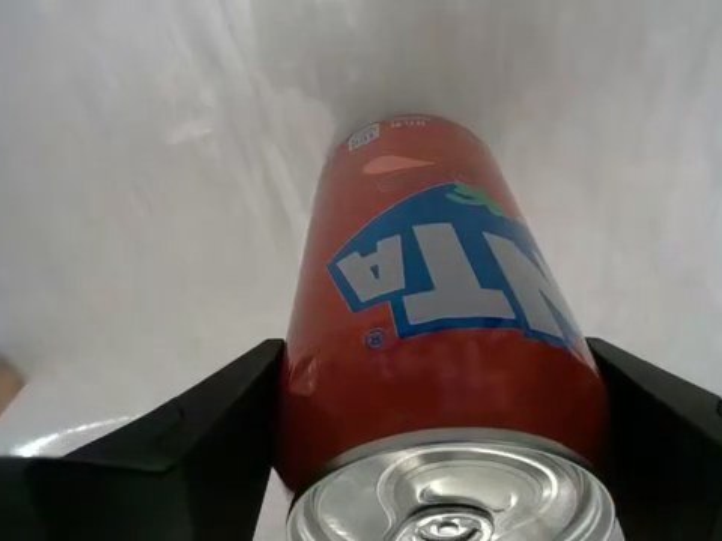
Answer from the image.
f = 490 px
- farther one between the spot at pixel (688, 364) and the spot at pixel (611, 60): spot at pixel (688, 364)
- farther one between the spot at pixel (221, 340) and the spot at pixel (357, 217): spot at pixel (221, 340)
- farther one between the spot at pixel (203, 332) and the spot at pixel (560, 379): spot at pixel (203, 332)
- the spot at pixel (45, 47) distance from lens (mm): 157
- point-to-point distance the spot at pixel (221, 340)–the spot at pixel (560, 379) (mm): 185
- Euclidean distance the spot at pixel (688, 364) to the spot at pixel (45, 47) (mm): 290
- point-to-point distance the spot at pixel (203, 332)–the spot at pixel (357, 217) (mm): 147
